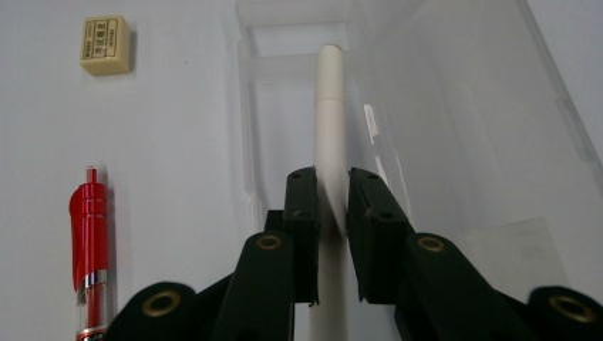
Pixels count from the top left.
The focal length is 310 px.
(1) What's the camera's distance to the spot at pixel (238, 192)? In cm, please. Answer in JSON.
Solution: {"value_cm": 16.4}
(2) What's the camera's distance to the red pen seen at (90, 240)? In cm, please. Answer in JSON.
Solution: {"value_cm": 14.4}
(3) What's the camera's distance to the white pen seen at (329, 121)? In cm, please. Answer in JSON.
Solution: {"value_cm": 9.8}
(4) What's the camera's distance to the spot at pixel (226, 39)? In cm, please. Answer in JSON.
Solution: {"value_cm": 19.6}
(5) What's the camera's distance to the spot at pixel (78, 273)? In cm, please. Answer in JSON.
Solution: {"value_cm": 14.0}
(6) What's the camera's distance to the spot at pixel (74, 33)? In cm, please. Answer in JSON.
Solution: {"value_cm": 19.4}
